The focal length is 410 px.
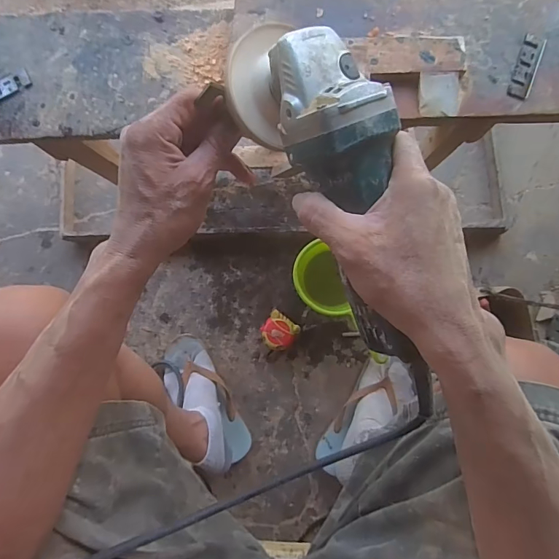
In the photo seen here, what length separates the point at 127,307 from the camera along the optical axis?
33.9 cm

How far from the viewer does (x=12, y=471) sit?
1.024ft

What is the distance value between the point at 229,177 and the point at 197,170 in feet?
2.01

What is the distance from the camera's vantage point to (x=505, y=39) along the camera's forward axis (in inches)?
18.42

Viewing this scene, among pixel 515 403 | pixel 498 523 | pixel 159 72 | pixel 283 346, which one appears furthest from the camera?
pixel 283 346

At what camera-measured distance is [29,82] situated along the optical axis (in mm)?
512

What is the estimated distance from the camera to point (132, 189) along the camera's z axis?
1.022ft

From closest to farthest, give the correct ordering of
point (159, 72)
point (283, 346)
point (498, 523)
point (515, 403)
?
point (515, 403) → point (498, 523) → point (159, 72) → point (283, 346)

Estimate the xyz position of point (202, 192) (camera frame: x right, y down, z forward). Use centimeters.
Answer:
(-5.9, -6.9, 32.0)

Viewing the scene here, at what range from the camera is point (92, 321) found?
1.055 ft

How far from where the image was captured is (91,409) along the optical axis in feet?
1.15

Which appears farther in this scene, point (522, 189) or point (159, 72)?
point (522, 189)

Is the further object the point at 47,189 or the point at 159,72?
the point at 47,189

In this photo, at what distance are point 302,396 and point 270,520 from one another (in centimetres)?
25.4

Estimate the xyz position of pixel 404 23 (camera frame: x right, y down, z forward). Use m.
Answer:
(0.153, -0.313, 0.473)

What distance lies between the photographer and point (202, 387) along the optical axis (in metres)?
0.81

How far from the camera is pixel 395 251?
255 mm

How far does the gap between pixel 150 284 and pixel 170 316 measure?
0.08 meters

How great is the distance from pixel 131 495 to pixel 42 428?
0.475 feet

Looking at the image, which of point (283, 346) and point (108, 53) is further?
point (283, 346)

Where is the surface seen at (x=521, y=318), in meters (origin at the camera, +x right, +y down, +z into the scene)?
(0.422, 0.066, 0.694)

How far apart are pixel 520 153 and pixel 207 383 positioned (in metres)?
0.82

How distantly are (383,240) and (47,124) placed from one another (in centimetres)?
46.6
